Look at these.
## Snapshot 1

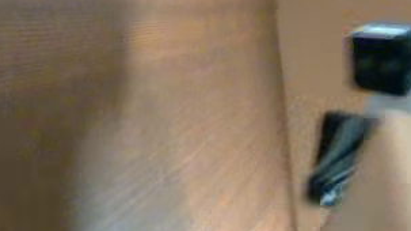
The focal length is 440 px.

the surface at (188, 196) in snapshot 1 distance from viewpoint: 15.6 inches
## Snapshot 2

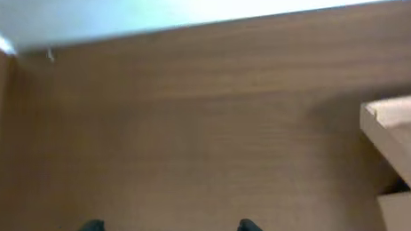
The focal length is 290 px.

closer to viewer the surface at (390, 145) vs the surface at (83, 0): the surface at (390, 145)
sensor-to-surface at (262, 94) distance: 20.1 inches
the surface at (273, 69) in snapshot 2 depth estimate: 20.6 inches
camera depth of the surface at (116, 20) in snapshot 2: 22.2 inches
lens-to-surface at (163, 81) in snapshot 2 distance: 21.6 inches
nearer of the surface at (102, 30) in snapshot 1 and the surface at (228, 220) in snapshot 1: the surface at (102, 30) in snapshot 1
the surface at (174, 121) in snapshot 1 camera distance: 15.1 inches
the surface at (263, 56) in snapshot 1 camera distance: 29.6 inches
